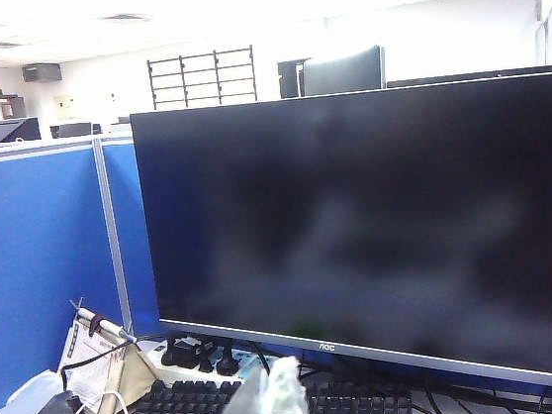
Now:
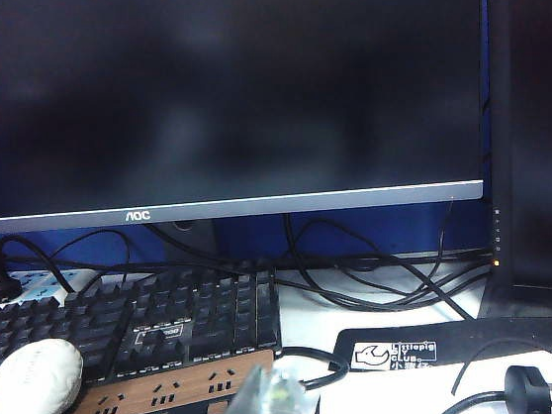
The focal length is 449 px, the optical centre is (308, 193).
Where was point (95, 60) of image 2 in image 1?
[317, 255]
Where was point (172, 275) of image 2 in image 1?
[340, 385]
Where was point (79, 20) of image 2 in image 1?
[312, 233]
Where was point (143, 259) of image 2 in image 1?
[317, 359]
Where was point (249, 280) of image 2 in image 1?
[393, 403]
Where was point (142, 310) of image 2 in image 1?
[321, 409]
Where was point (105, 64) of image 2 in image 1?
[322, 258]
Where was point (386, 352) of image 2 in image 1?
out of view
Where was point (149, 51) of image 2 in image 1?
[350, 256]
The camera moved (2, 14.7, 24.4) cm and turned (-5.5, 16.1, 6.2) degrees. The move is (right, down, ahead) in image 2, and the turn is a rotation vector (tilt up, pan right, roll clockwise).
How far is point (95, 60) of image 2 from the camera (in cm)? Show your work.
Match in image 1: (317, 255)
Lens distortion: small
With the camera's turn undone = (317, 255) rotated by (5.5, -16.1, -6.2) degrees = (193, 218)
Parallax in y = 218 − 60 = 158 px
Pixels from centre = 218 − 193 = 25 px
Depth = (focal length × move down − pixels from centre × move ahead) / parallax = (449 × 14.7 − 25 × 24.4) / 158 = (6600.3 − 610) / 158 = 5990.3 / 158 = 37.9 cm
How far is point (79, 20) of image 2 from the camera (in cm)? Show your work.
Match in image 1: (312, 233)
Lens distortion: small
With the camera's turn undone = (312, 233) rotated by (5.5, -16.1, -6.2) degrees = (185, 197)
Parallax in y = 197 − 20 = 177 px
Pixels from centre = 197 − 193 = 4 px
Depth = (focal length × move down − pixels from centre × move ahead) / parallax = (449 × 14.7 − 4 × 24.4) / 177 = (6600.3 − 97.6) / 177 = 6502.7 / 177 = 36.7 cm
